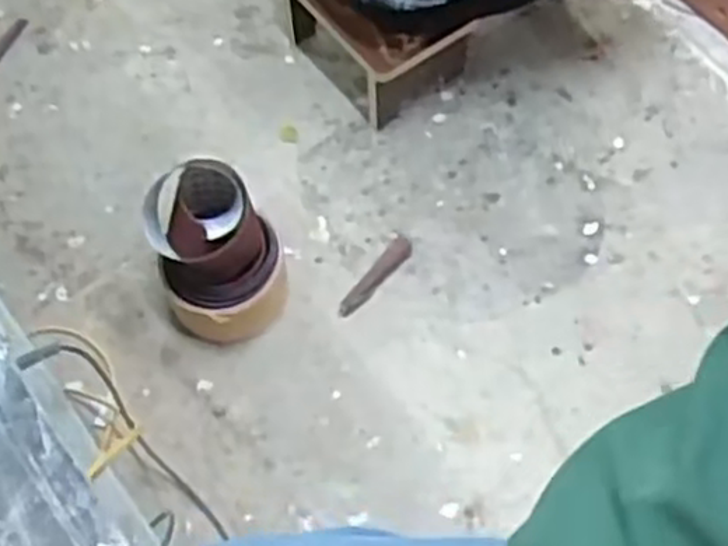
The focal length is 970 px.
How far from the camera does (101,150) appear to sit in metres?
1.589

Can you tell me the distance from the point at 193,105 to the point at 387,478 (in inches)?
28.19

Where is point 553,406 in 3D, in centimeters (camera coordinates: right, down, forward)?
(27.0, 19.0, 137.7)

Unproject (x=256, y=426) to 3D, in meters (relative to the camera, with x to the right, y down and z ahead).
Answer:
(-0.151, 0.216, 1.368)

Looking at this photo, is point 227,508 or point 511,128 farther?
point 511,128

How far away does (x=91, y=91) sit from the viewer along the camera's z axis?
5.439ft

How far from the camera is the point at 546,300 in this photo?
144.5 centimetres

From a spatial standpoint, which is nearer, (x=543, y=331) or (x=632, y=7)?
(x=543, y=331)

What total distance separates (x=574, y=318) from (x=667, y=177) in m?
0.313

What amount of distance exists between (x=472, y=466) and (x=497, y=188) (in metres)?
0.461

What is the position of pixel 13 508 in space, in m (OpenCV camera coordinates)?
(-0.196, 0.132, 0.544)

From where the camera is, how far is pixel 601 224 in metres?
1.509

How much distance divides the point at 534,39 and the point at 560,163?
0.224 meters

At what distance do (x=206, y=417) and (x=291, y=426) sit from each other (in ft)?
0.403

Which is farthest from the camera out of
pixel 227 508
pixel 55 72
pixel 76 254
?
pixel 55 72

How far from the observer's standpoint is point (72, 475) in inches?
21.73

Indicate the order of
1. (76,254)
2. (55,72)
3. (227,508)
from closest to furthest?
1. (227,508)
2. (76,254)
3. (55,72)

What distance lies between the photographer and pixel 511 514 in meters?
1.293

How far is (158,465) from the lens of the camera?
52.56 inches

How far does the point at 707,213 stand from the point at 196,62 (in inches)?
34.43

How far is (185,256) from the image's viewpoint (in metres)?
1.299

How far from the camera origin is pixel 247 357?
4.628ft

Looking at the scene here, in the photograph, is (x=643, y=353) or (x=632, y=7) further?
(x=632, y=7)
